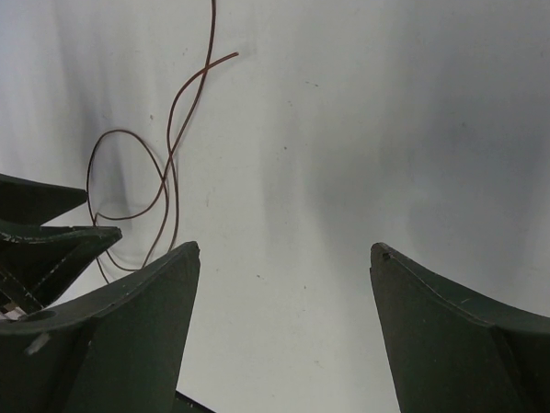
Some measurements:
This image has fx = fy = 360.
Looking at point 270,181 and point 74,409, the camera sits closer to point 74,409.
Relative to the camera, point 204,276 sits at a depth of 27.2 cm.
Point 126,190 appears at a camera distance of 31.6 cm.
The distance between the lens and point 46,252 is 25.5 cm.
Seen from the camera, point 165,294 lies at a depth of 10.9 cm.
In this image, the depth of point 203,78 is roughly 23.2 cm.
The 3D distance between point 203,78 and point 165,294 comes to 16.4 cm.
